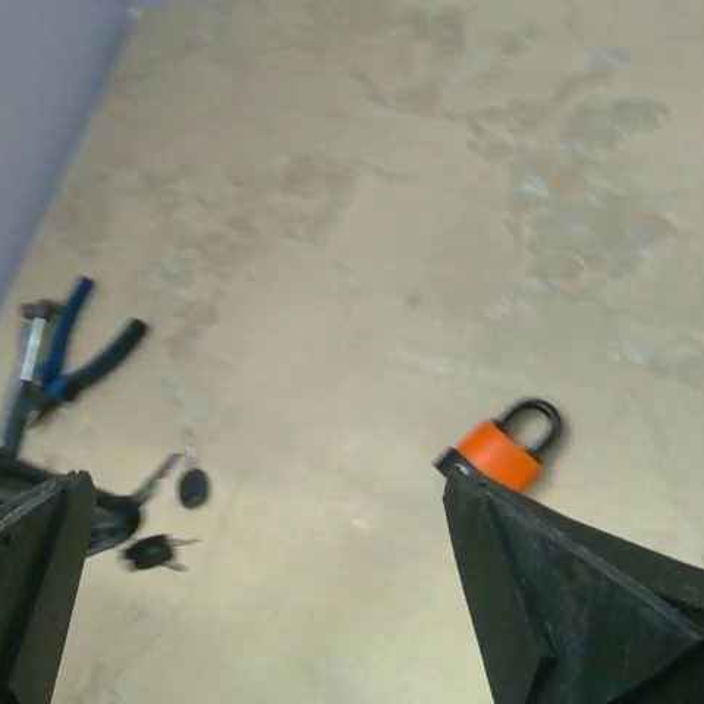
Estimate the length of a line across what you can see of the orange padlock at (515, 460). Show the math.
Real size ≈ 4.1 cm
Endpoints: (484, 422), (532, 482)
Size in pixels = √((532 - 484)² + (482 - 422)²) = 77 px
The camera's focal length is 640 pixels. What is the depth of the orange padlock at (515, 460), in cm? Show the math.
Depth = focal length · real size / size in pixels = 640 · 4.1 / 77 = 34.1 cm
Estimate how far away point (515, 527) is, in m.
0.106
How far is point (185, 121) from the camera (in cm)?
66.1
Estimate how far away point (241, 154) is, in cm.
59.4
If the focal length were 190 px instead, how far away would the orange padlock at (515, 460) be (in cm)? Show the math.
Depth = focal length · real size / size in pixels = 190 · 4.1 / 77 = 10.1 cm
